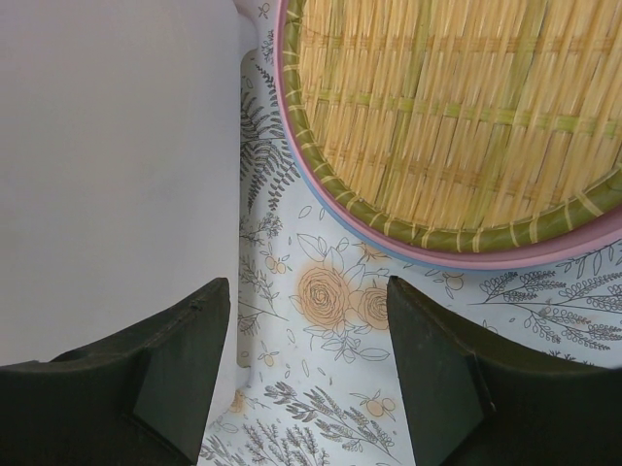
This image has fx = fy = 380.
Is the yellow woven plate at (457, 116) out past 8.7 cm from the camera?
yes
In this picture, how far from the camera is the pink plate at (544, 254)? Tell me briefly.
From where the picture was taken, the pink plate at (544, 254) is about 14.6 cm away.
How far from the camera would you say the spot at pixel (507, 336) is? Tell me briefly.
From the viewpoint of this photo, the spot at pixel (507, 336) is 19.0 cm away.
